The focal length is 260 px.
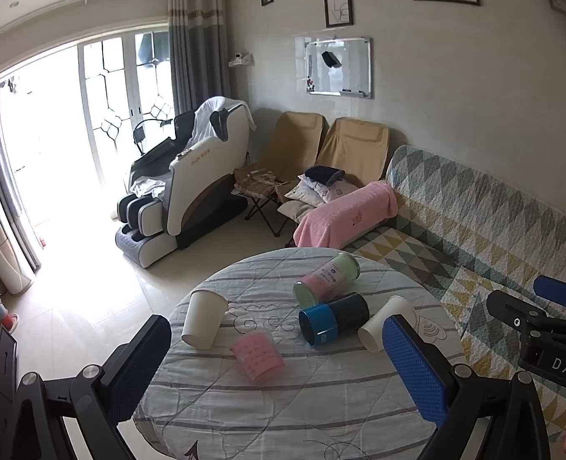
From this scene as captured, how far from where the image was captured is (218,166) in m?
1.898

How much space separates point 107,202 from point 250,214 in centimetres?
164.6

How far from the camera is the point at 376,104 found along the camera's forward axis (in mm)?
1454

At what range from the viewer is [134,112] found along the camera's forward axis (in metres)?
2.156

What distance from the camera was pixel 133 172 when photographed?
1.875m

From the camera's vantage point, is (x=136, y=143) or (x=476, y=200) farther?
(x=136, y=143)

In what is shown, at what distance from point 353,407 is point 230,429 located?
17.8 cm

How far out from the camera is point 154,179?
188.0 centimetres

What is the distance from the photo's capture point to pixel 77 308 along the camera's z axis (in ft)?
4.252

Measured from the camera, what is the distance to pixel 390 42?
45.74 inches

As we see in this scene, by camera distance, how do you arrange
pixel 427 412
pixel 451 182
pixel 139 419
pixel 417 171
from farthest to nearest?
1. pixel 417 171
2. pixel 451 182
3. pixel 139 419
4. pixel 427 412

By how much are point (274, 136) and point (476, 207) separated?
67.40 inches

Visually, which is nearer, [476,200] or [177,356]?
[177,356]

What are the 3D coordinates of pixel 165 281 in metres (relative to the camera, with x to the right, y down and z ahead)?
(-0.795, 0.341, 1.583)

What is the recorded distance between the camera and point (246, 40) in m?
2.103

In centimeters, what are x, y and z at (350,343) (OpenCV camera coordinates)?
(11.6, 19.1, 39.5)

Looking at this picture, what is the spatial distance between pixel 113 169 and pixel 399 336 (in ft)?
9.585

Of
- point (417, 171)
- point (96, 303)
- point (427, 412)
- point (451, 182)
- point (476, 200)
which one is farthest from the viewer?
point (96, 303)

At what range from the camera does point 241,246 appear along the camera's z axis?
74.96 inches

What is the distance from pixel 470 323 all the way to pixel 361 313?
722mm

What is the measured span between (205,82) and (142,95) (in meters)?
0.701

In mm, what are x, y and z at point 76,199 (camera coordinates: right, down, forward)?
(-2189, -358, 2062)

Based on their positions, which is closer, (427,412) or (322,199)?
(427,412)
